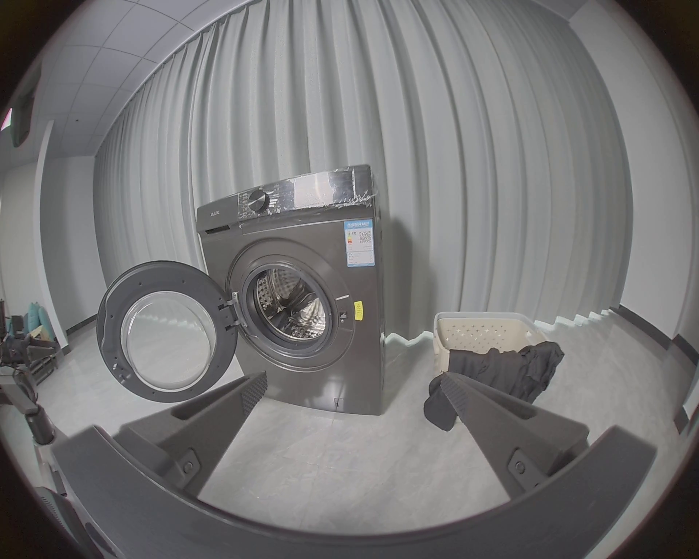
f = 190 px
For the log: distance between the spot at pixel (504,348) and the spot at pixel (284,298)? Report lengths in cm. roughly 102.4 centimetres
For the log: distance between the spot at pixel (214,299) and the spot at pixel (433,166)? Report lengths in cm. roughly 112.0 centimetres
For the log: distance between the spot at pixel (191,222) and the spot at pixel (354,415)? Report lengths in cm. roughly 155.3 centimetres
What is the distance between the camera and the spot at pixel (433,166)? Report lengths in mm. roughly 839 millimetres
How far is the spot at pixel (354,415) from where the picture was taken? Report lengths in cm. roughly 65.7 centimetres
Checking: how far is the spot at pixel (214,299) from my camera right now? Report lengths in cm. roughly 52.0 centimetres
